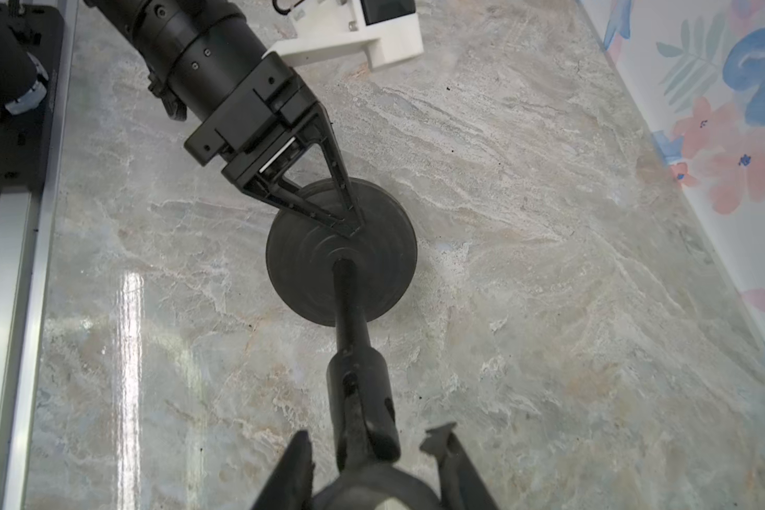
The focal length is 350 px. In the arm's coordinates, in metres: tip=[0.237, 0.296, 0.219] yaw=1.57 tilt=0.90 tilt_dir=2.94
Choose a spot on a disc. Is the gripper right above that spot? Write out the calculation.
Disc: pixel (305, 247)
Where the gripper would land: (368, 444)
Gap right in the picture: about -0.025 m
Gap up in the picture: about 0.105 m
Picture right, in the arm's axes = (cos(yaw), sin(yaw)) = (cos(1.57), sin(1.57)) = (0.001, 1.000)
Picture up, in the arm's axes = (-sin(yaw), cos(yaw)) = (-1.000, 0.001)
Move = gap right * picture right + gap up * picture up = -0.025 * (0.001, 1.000) + 0.105 * (-1.000, 0.001) = (-0.105, -0.025) m
Goal = tip + move = (0.237, 0.296) + (-0.105, -0.025) = (0.132, 0.271) m
Distance to move = sqrt((-0.105)^2 + (-0.025)^2) = 0.108 m
Lined up (within 0.02 m)? 0.108 >= 0.02, so no
